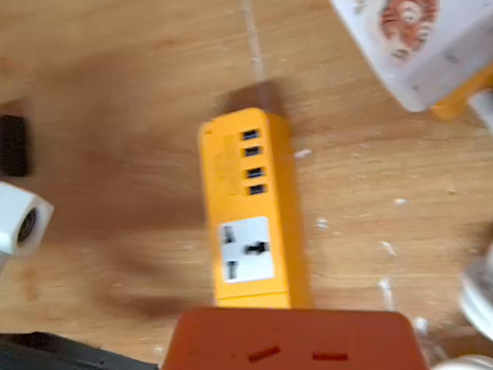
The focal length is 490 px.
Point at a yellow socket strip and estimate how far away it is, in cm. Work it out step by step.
Position in the image: (246, 145)
Endpoints: (207, 215), (298, 206)
Apparent span = √((298 − 207)² + (215 − 206)²) = 91 px
Physical span ≈ 5.7 cm
Depth = focal length × physical span ÷ apparent span = 490 × 5.7 ÷ 91 = 30.7 cm
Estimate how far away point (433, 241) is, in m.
0.279
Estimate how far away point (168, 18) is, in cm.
36.7
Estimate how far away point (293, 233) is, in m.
0.300
